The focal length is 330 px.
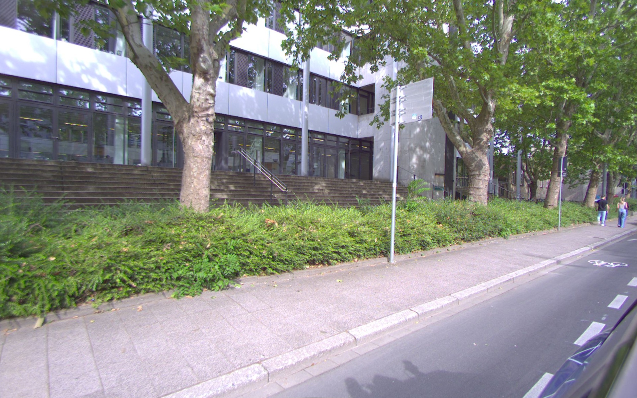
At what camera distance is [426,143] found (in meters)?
22.3

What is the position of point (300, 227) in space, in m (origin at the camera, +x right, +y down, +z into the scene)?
(-0.26, 0.56, 5.98)

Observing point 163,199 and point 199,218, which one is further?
point 163,199

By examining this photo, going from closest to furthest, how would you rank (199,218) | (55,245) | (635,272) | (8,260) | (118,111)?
1. (8,260)
2. (55,245)
3. (199,218)
4. (635,272)
5. (118,111)

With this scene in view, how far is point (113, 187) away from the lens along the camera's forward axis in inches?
388

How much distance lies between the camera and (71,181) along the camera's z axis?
9.47 m

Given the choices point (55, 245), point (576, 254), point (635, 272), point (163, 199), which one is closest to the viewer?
point (55, 245)

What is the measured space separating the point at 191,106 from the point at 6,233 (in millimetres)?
2549

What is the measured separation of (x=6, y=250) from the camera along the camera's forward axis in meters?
3.27

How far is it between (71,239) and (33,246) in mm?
371

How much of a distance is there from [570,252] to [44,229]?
11.4 meters

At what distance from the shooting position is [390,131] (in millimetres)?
22666

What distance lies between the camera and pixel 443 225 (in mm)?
8592

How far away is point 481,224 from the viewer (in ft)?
29.9

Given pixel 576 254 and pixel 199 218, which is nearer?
pixel 199 218

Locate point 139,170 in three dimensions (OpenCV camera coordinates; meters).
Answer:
(-6.11, -0.83, 11.50)

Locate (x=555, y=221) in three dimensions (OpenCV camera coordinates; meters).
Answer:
(10.72, 1.11, 14.65)

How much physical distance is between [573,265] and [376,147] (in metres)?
16.7

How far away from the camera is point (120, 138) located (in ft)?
51.8

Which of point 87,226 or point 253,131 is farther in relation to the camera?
point 253,131

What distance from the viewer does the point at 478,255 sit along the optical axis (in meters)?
7.84

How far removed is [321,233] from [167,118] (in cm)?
1991

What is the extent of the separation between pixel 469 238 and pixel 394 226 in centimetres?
336
